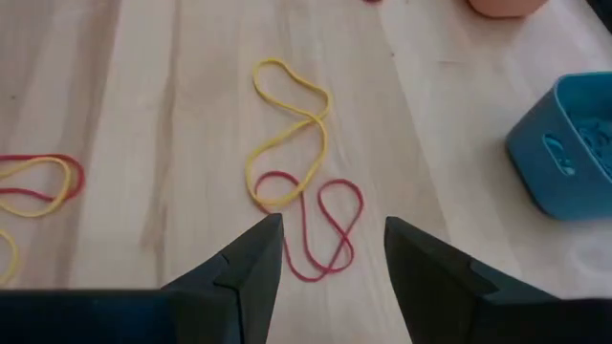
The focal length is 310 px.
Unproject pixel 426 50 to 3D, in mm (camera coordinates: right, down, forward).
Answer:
(114, -119, 299)

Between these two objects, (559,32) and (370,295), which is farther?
(559,32)

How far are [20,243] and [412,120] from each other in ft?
0.89

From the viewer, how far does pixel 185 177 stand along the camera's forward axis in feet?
0.66

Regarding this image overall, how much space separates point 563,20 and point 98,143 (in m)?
0.50

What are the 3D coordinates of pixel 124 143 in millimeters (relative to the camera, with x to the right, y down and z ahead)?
(-122, -19, 205)

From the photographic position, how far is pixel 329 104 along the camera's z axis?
0.25 metres

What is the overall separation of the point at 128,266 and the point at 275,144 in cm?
11.8

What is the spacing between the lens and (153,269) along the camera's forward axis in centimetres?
17.4

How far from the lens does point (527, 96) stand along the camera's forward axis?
11.64 inches

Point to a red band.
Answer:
(344, 236)

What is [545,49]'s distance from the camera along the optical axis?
33.6cm

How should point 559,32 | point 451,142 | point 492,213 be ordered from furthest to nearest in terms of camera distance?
point 559,32 → point 451,142 → point 492,213

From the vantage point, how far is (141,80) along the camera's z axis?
0.23 metres

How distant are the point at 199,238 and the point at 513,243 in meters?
0.22

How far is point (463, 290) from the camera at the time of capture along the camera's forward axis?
2.46 inches

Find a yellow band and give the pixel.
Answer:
(289, 135)

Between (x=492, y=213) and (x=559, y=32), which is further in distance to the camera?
(x=559, y=32)

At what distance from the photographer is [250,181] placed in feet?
0.68
